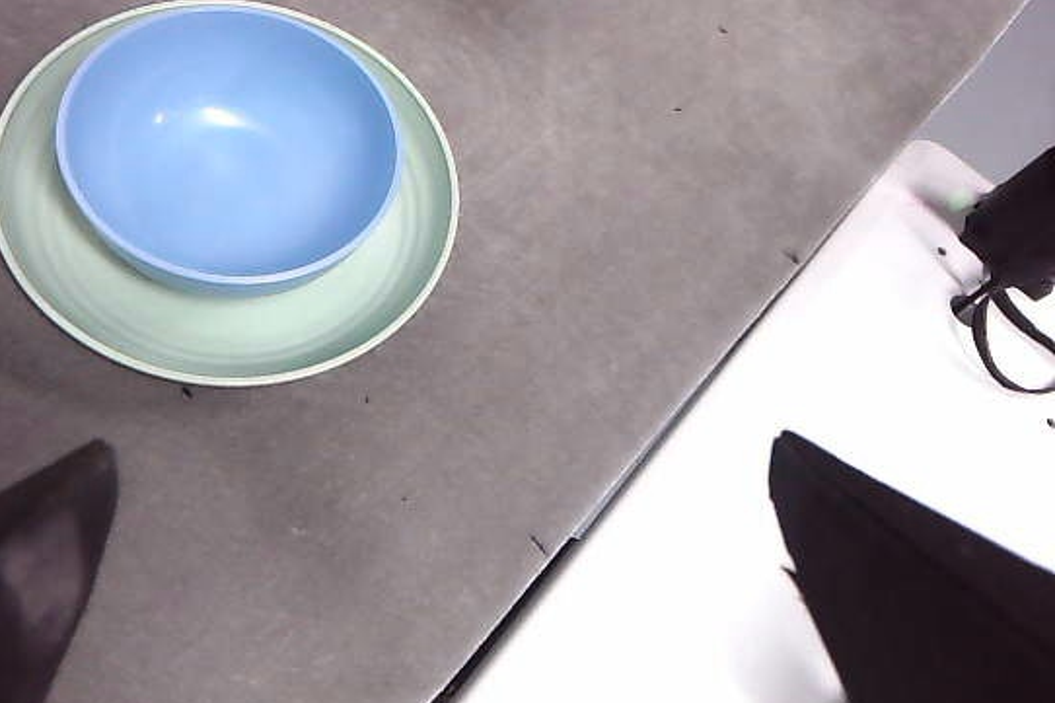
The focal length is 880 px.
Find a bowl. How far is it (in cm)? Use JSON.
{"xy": [230, 148], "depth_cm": 41.1}
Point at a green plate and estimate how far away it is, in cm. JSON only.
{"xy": [170, 333], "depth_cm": 36.2}
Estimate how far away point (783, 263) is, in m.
0.470
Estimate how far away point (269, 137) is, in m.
0.417
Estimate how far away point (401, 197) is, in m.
0.418
